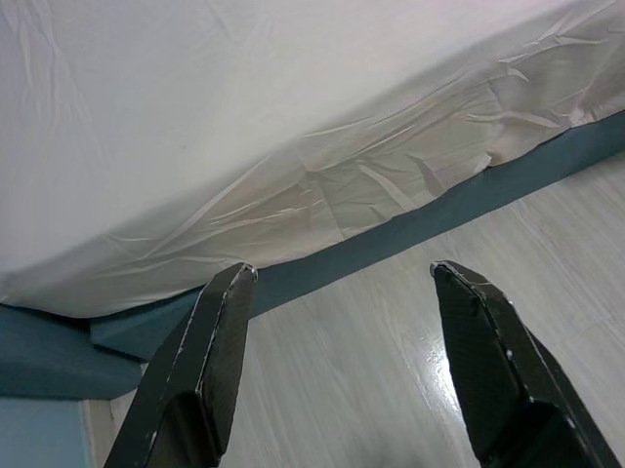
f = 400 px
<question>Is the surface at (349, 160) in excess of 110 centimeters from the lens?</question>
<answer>no</answer>
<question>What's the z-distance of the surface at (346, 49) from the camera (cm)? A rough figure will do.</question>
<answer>Roughly 50 centimeters from the viewpoint.</answer>
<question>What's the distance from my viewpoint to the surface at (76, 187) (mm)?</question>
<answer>Roughly 514 millimeters from the viewpoint.</answer>
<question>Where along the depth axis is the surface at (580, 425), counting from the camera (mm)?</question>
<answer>I'd say 63 millimeters.</answer>
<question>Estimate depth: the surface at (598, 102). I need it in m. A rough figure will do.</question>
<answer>Maybe 0.63 meters.</answer>
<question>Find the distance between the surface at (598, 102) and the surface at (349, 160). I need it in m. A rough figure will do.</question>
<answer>Approximately 0.43 meters.</answer>
